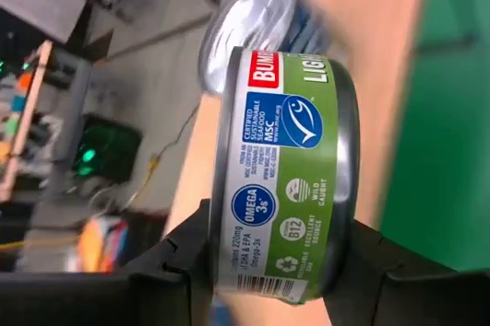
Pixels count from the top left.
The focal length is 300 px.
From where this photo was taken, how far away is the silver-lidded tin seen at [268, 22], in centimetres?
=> 17.3 cm
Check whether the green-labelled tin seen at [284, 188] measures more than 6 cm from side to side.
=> No
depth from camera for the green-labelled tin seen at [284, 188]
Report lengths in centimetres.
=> 6.9 cm
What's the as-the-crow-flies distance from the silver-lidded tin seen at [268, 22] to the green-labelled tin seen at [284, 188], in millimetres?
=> 136 mm
